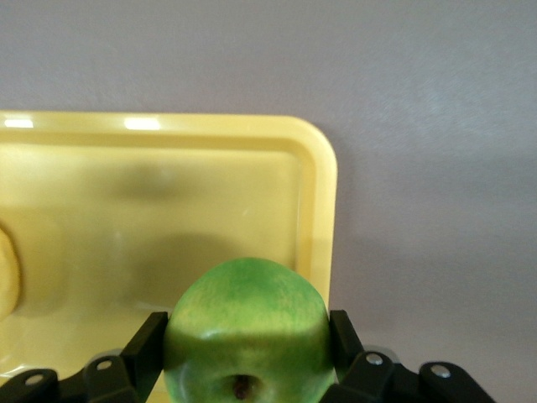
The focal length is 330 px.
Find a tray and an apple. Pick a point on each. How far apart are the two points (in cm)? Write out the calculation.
Tray: pixel (323, 172), depth ≈ 21.8 cm
Apple: pixel (247, 322), depth ≈ 12.7 cm
Offset in the image plane ≈ 8.1 cm
Depth offset = 21.8 - 12.7 = 9.1 cm
Straight-line distance = √(offset in the image plane² + depth offset²) = √(8.1² + 9.1²) = 12.2 cm
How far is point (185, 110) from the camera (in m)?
0.248
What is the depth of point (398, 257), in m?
0.254
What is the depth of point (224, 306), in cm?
13.3
